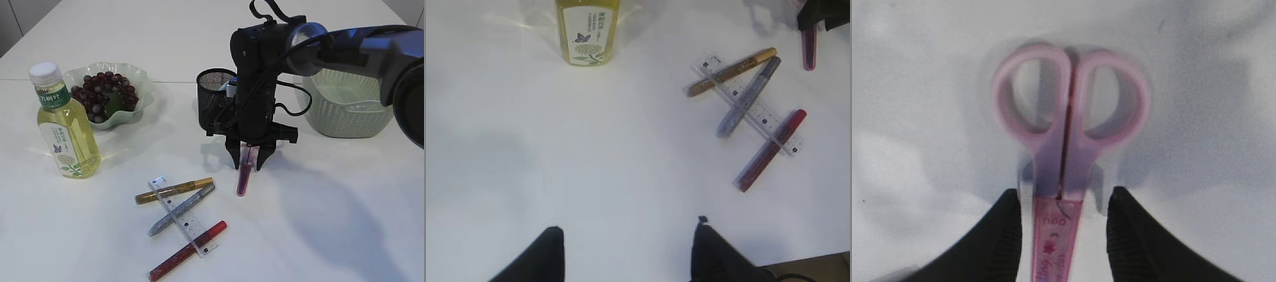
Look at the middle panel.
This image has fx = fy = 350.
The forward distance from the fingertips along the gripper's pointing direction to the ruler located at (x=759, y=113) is 13.3 in.
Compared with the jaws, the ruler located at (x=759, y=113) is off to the right.
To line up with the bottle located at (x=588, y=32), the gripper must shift left.
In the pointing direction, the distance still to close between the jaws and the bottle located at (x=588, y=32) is 10.4 in.
